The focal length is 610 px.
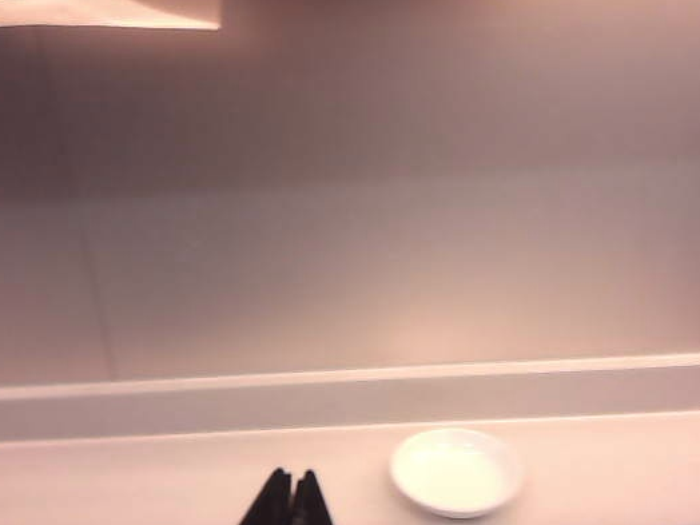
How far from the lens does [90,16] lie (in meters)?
0.413

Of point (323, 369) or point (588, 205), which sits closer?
point (588, 205)

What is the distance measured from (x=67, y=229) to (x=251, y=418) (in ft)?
0.791

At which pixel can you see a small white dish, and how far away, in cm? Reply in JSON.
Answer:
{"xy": [456, 473], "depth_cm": 49.6}

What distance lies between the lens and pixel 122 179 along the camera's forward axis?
0.527 m

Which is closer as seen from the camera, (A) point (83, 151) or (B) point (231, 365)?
(A) point (83, 151)

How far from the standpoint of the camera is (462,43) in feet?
1.593

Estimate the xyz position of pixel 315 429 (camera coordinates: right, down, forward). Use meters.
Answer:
(-0.033, 0.160, 0.582)

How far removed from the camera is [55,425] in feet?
1.933

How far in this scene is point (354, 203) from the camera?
53.0 cm

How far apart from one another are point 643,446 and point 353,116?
37.4cm

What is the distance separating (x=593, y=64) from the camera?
489 mm

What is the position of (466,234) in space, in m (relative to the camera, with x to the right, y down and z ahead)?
(0.104, -0.025, 0.537)

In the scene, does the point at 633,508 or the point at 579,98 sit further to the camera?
the point at 579,98

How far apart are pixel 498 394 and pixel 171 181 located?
1.162 feet

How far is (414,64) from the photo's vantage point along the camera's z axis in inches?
19.37

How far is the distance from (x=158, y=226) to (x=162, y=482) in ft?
0.725

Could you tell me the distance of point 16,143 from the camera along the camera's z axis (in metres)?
0.519
